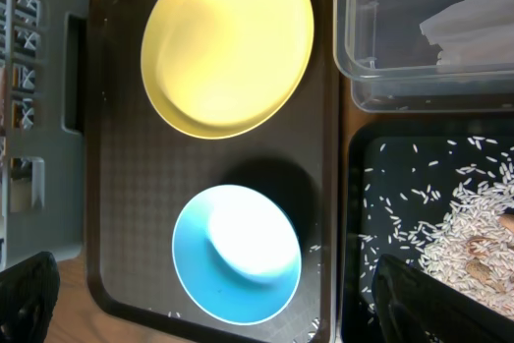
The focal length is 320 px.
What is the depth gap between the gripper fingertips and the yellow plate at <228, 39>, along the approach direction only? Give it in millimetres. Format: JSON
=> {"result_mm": 278}
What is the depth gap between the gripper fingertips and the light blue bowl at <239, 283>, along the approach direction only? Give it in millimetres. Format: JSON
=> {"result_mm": 166}
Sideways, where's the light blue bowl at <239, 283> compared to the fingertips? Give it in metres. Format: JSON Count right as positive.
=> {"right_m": 0.027}
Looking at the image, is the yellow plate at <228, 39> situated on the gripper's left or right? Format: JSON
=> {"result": "right"}
